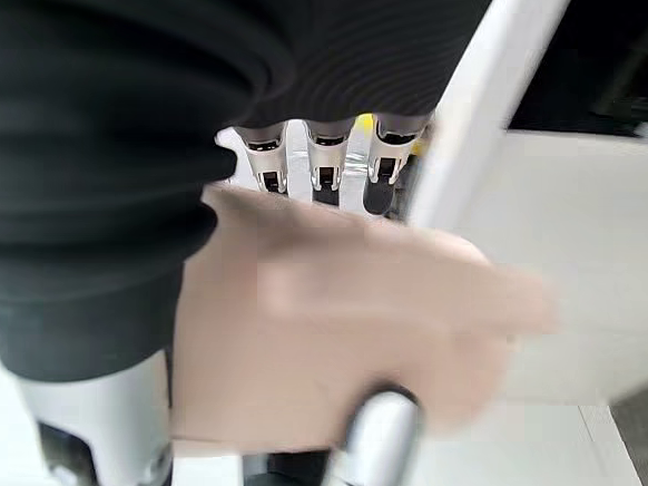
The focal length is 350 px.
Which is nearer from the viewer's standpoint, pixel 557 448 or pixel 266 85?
pixel 266 85

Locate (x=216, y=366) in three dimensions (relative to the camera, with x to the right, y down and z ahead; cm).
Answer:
(-3.4, 3.9, 10.7)

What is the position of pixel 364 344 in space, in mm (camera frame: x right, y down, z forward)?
(14, 36, 122)

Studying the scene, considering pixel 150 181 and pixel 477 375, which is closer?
pixel 150 181

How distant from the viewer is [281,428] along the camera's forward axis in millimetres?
117

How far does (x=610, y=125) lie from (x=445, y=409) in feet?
1.503

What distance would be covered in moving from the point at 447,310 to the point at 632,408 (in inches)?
50.65

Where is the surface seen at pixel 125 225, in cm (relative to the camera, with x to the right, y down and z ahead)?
(-3.1, -0.3, 5.3)

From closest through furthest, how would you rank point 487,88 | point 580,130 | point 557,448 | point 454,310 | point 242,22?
point 242,22 → point 454,310 → point 487,88 → point 580,130 → point 557,448

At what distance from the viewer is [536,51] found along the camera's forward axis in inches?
14.35

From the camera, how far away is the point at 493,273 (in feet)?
0.454

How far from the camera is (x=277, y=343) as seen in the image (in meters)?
0.113

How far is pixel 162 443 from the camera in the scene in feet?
0.241

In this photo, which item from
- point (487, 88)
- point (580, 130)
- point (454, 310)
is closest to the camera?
point (454, 310)

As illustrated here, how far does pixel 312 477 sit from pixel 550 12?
41.2 centimetres

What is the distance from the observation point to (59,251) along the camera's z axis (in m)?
0.051

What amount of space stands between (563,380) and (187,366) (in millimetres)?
1144

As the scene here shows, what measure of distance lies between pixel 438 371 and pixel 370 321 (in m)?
0.038

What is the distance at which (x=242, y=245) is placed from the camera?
111mm

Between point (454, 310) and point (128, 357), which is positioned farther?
point (454, 310)

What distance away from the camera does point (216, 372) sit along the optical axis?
0.353 ft

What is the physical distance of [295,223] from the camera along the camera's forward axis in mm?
119

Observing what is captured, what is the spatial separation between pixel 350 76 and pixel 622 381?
1212mm
